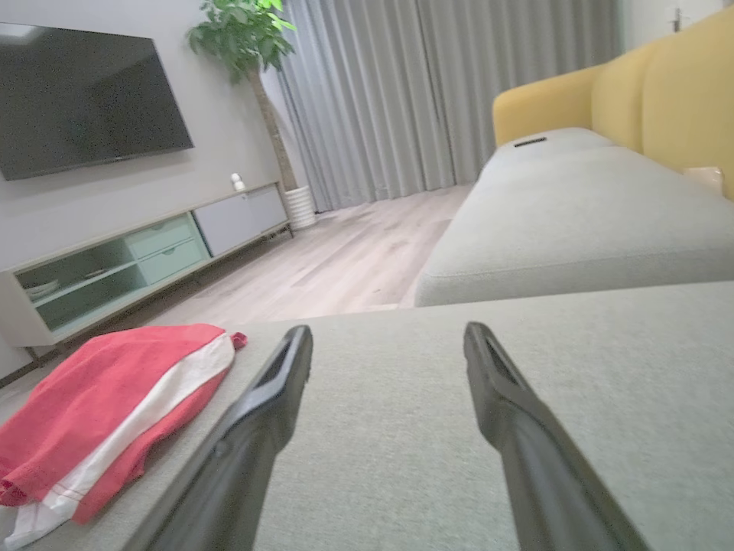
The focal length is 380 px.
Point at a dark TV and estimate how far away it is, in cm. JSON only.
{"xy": [64, 89], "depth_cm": 192.6}
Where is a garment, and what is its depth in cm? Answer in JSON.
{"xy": [128, 389], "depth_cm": 34.5}
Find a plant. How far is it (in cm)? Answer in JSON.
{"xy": [241, 33], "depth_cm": 287.3}
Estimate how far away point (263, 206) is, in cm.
293.6
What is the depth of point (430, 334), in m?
0.396
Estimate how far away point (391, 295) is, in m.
1.521
